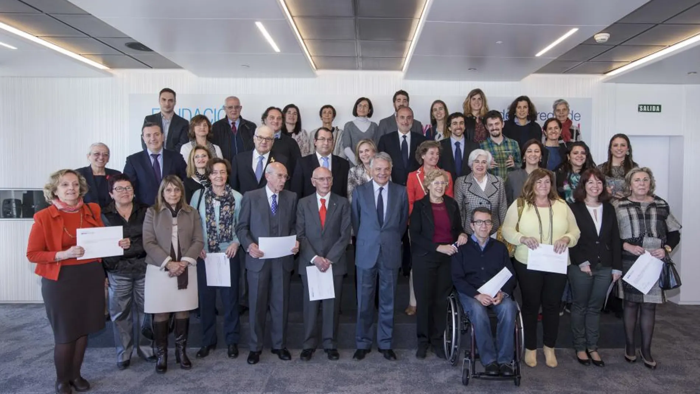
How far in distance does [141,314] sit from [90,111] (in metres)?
4.06

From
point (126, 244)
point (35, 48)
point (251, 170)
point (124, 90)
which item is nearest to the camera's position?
point (126, 244)

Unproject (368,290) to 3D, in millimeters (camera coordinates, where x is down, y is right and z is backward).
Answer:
(869, 173, -4102)

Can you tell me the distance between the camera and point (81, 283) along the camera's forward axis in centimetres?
342

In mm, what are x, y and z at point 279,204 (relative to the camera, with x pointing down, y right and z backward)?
(64, -637, -4008)

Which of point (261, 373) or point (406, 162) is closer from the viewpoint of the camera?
point (261, 373)

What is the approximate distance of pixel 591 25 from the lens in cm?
436

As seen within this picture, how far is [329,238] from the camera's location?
403 centimetres

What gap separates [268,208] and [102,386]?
200 centimetres

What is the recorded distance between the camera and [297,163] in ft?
15.5

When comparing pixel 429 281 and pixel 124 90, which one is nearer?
pixel 429 281

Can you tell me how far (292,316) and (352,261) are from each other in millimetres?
1088

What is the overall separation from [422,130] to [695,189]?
15.4ft

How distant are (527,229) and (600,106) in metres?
4.25

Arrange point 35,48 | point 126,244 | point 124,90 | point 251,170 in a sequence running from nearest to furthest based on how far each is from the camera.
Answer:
point 126,244 → point 251,170 → point 35,48 → point 124,90

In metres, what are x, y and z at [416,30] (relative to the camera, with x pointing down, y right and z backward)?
(-1.88, 0.75, -4.97)

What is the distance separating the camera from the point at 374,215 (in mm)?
4027

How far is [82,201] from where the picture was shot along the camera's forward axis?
362cm

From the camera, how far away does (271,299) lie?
4.10 metres

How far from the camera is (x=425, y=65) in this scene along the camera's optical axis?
20.0ft

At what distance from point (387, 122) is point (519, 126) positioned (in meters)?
1.66

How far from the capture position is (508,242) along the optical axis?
422cm
